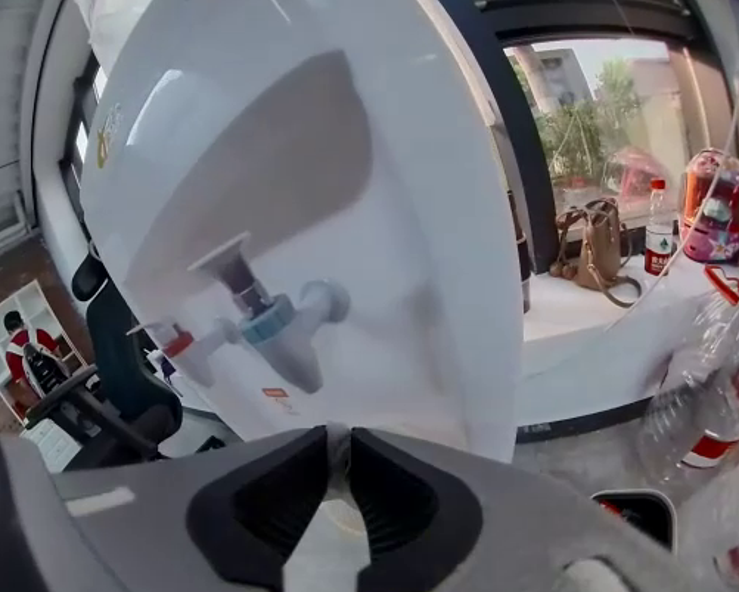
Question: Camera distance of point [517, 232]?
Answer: Around 38.7 cm

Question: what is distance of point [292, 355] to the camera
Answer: Around 8.8 cm

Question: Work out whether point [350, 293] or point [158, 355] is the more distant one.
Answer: Point [158, 355]

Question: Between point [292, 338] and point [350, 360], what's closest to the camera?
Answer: Point [292, 338]

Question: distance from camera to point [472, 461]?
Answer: Around 6.2 cm

